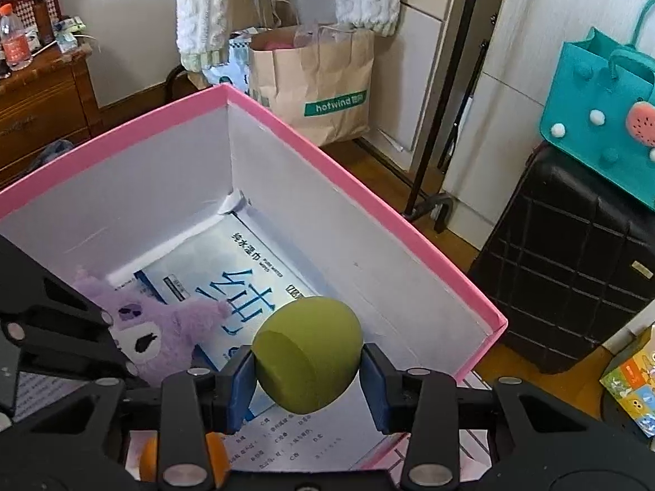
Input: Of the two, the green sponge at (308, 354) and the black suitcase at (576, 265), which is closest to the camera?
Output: the green sponge
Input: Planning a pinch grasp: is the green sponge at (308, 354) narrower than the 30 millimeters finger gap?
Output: nope
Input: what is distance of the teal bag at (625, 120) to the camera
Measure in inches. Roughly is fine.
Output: about 19 inches
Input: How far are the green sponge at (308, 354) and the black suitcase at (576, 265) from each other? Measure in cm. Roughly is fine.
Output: about 73 centimeters
